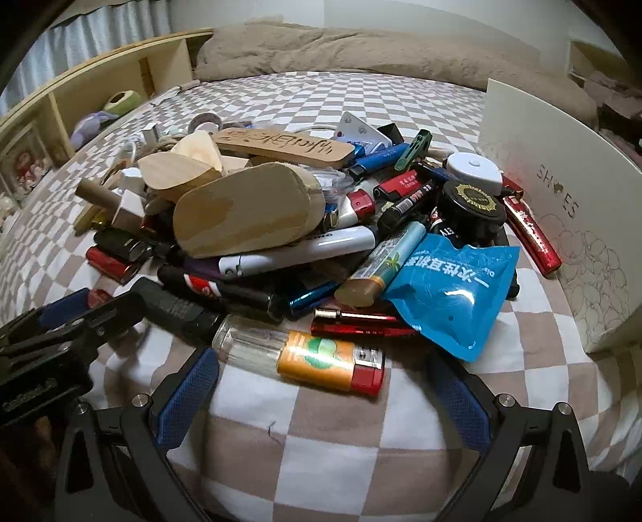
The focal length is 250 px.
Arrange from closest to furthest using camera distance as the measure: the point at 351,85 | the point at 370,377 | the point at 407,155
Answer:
1. the point at 370,377
2. the point at 407,155
3. the point at 351,85

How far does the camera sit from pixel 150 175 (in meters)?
0.136

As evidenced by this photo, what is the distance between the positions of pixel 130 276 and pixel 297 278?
139mm

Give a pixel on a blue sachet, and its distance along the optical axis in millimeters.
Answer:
[450,293], 92 millimeters

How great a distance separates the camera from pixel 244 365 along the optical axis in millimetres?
110

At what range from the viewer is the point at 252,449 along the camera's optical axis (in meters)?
0.087

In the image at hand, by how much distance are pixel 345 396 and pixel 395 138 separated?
245 mm

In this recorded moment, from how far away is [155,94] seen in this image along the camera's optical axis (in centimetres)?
75.3

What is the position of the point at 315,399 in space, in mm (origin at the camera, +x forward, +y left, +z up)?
(99, 4, -54)

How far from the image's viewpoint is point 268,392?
0.334 ft

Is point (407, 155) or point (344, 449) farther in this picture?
point (407, 155)

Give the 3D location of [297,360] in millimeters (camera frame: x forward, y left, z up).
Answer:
(102, 11, -36)

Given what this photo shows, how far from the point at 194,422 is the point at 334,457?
67 mm

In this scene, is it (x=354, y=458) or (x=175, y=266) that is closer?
(x=354, y=458)

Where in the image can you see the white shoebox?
(561, 193)

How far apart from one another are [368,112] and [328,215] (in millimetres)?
339

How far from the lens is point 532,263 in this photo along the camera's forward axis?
14.2 cm

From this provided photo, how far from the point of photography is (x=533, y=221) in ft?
0.494

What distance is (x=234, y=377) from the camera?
0.107 metres
